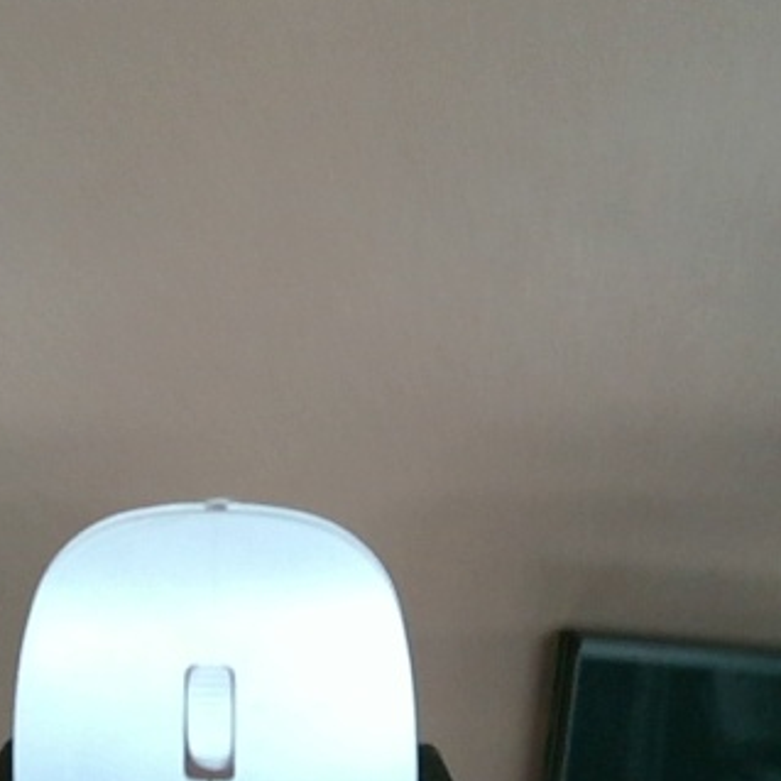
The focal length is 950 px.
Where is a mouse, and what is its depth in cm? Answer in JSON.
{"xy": [216, 691], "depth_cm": 13.5}
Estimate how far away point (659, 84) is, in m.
0.25
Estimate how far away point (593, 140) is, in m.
0.26
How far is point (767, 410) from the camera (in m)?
0.26
